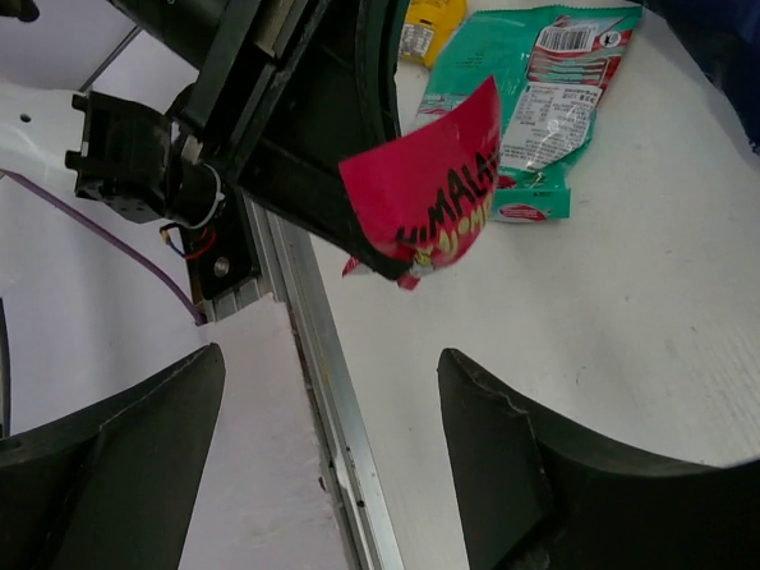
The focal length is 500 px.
From the end effector fingertips to the aluminium rail it is 26.5 cm.
Distance from the claw tips to the red snack packet at (434, 200) is estimated at 7.2 cm.
In the pointing direction, the distance still to close between the jaws and the teal packet at (543, 104) is 22.0 cm.
Relative to the gripper, the teal packet at (543, 104) is on the right.
